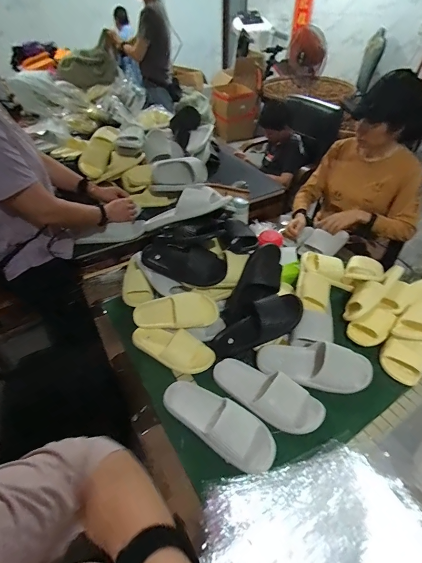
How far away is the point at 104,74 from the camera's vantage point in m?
2.277

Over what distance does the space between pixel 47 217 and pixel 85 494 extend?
0.815m

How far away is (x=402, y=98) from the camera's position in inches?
38.53

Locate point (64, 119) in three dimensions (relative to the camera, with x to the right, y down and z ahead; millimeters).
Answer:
(-851, -943, 1781)

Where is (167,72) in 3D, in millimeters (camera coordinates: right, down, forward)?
(-290, -1408, 2061)

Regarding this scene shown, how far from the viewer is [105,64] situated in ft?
6.929

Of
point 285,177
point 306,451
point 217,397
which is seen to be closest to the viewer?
point 306,451

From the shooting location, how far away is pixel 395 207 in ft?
3.722

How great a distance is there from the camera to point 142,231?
1.109m

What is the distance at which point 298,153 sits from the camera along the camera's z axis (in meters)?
1.819

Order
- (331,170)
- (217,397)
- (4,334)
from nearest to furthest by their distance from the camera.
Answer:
(217,397), (331,170), (4,334)

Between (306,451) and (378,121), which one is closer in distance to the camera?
(306,451)

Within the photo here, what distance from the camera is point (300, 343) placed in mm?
852

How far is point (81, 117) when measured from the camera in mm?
1814

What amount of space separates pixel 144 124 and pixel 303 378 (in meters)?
1.817

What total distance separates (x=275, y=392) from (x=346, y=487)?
0.215 m

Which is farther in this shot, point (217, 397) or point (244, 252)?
point (244, 252)

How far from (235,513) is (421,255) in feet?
6.380

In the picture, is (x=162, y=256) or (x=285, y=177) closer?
(x=162, y=256)

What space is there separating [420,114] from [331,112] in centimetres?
76.8

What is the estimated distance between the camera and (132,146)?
1263mm

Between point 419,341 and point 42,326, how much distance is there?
1572mm

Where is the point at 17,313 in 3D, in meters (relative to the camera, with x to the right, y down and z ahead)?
(-0.855, 0.142, 1.353)
